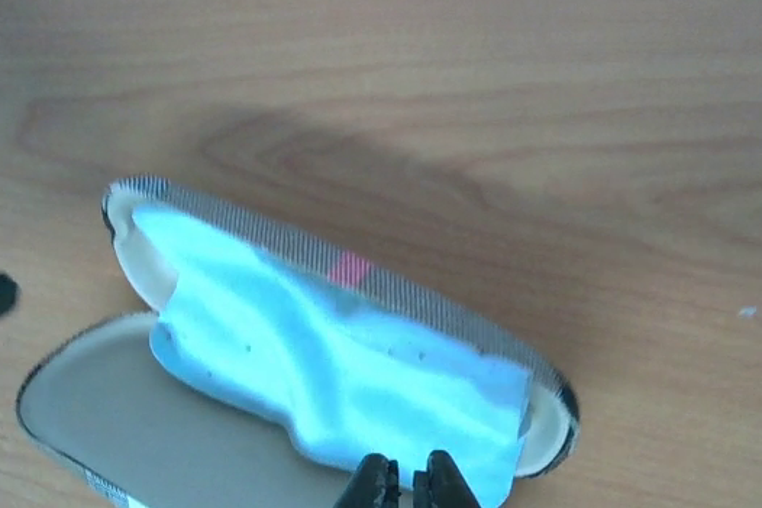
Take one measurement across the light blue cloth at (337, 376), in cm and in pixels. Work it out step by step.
Physical span ≈ 12.6 cm
Endpoints: (169, 301), (517, 458)
Span in pixels = √((517 − 169)² + (458 − 301)²) = 382 px
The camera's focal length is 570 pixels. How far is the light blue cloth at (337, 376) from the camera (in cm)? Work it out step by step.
Depth = focal length × physical span / span in pixels = 570 × 12.6 / 382 = 18.8 cm
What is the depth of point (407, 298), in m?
0.147
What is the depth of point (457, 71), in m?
0.203
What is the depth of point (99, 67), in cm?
23.9
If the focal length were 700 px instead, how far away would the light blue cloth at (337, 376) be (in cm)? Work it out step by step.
Depth = focal length × physical span / span in pixels = 700 × 12.6 / 382 = 23.1 cm
